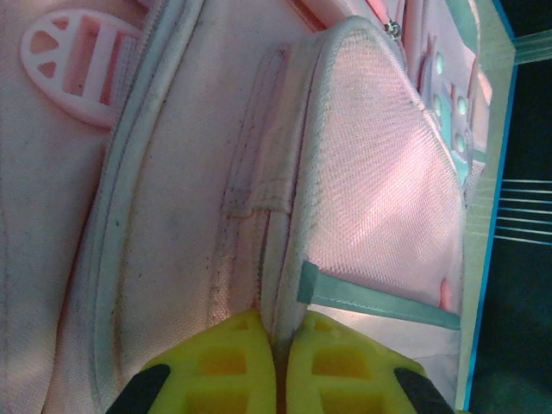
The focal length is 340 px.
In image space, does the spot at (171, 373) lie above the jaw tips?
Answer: no
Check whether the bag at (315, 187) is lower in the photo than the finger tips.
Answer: no
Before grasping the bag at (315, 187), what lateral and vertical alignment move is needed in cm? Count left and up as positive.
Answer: -0.9, 3.7
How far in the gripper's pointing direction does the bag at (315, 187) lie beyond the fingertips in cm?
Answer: 1.5
